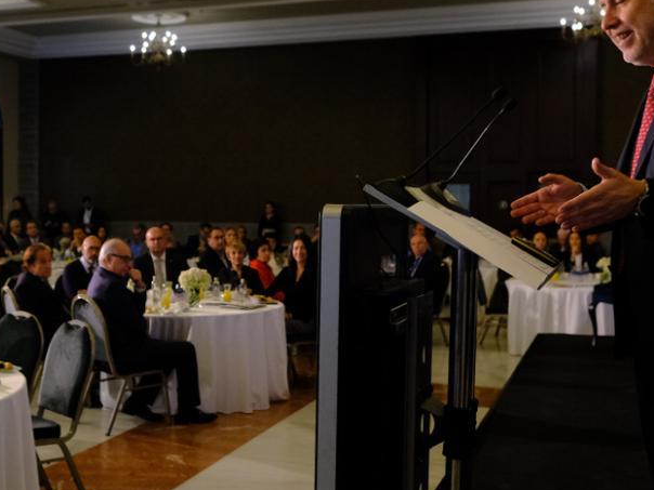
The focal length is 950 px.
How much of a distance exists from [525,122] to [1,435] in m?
12.3

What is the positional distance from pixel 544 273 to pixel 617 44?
0.66 meters

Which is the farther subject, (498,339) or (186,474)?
(498,339)

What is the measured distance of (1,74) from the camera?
1654 centimetres

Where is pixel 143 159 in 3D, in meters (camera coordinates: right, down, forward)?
(-3.24, -1.51, 16.55)

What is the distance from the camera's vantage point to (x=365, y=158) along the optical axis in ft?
50.9

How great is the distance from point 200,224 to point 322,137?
2.56 meters

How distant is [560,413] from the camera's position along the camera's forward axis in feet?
20.0

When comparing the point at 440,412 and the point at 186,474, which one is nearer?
the point at 440,412

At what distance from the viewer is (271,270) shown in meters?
8.63

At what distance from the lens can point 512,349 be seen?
921 centimetres

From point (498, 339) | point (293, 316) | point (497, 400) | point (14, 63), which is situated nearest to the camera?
point (497, 400)

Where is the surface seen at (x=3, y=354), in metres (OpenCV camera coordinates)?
(-1.49, 0.51, 4.29)

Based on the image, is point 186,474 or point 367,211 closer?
point 367,211

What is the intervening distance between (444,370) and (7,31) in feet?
35.6

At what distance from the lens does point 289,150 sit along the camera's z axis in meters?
15.8

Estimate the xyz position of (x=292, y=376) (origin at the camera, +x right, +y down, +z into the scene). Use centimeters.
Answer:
(-29, 110, 789)

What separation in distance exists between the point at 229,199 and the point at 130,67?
2.96m

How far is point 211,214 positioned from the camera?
1629 cm

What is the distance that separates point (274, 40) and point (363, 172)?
2642mm

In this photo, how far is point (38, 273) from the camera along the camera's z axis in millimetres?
6371

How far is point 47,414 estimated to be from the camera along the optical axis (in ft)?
20.8

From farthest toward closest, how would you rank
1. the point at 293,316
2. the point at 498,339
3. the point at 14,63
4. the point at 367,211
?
the point at 14,63, the point at 498,339, the point at 293,316, the point at 367,211
